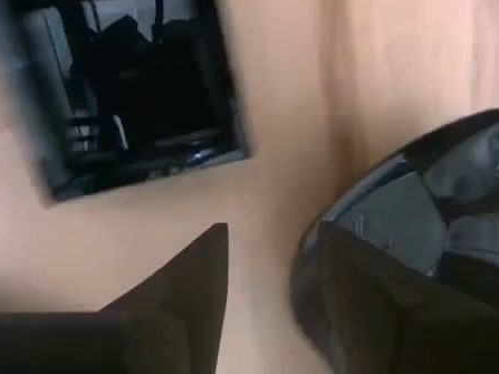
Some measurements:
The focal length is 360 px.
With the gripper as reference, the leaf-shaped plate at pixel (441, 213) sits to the right.
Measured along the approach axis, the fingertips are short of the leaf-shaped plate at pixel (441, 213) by 0.007 m.
